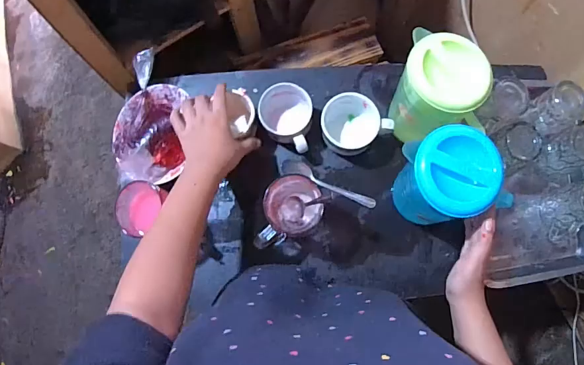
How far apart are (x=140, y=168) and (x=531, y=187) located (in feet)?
2.11

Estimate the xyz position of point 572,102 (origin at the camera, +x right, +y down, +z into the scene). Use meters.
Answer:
(0.437, -0.124, 0.523)

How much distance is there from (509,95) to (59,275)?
1520 millimetres

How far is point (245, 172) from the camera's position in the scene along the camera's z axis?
29.26 inches

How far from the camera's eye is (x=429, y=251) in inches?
24.11

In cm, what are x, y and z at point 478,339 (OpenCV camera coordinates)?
(20.8, 18.8, 41.4)

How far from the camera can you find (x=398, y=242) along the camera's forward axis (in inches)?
24.44

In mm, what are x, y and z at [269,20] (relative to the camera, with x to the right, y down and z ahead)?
(-63, -380, 917)

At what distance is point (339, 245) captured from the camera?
2.083 ft

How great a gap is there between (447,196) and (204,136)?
12.24 inches

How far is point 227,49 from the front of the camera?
0.92 m

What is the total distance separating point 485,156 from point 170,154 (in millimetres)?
455

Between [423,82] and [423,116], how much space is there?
47mm

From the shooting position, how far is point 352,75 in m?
0.68

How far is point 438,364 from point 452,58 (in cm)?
35.9

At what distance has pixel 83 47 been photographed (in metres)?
0.61

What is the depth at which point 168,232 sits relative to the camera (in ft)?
1.35

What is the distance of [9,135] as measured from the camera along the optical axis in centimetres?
134.4
